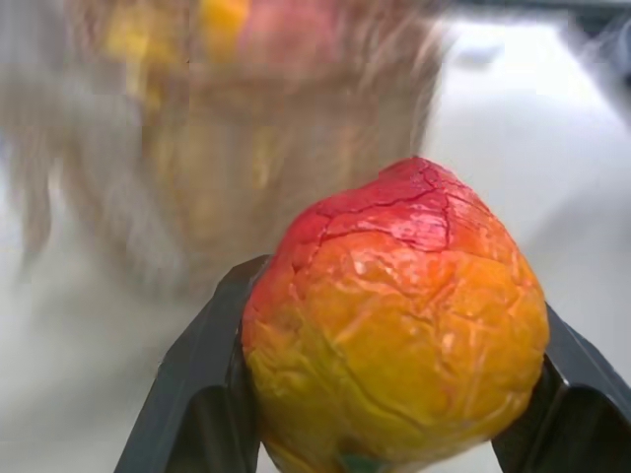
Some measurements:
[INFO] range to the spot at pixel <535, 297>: 6.2 centimeters
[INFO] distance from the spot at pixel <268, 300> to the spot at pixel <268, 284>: 0.3 centimeters
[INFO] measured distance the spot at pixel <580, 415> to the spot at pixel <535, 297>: 1.8 centimeters
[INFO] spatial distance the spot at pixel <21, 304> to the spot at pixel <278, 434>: 18.6 centimeters
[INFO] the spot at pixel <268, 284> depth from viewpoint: 6.3 centimeters
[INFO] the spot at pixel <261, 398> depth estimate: 6.1 centimeters
